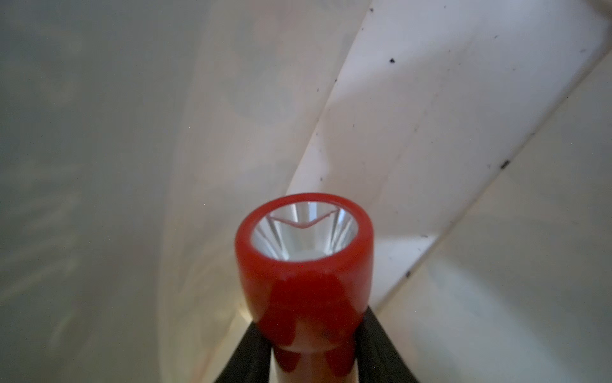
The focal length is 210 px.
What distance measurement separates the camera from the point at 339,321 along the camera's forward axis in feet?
0.231

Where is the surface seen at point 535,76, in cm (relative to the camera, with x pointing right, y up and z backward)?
(11.5, 5.4, -10.8)

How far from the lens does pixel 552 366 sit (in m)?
0.108

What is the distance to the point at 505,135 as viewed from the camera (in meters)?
0.118

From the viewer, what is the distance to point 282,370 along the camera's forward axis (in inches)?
2.45

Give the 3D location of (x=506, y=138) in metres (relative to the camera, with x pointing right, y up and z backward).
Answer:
(0.110, 0.026, -0.118)

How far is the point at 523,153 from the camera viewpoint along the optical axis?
114 millimetres

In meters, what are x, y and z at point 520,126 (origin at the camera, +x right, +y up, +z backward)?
(0.113, 0.032, -0.113)

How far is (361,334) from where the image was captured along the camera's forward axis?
0.073m

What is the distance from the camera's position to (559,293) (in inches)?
4.23

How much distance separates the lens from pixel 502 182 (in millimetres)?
120

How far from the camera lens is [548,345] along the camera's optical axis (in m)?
0.109
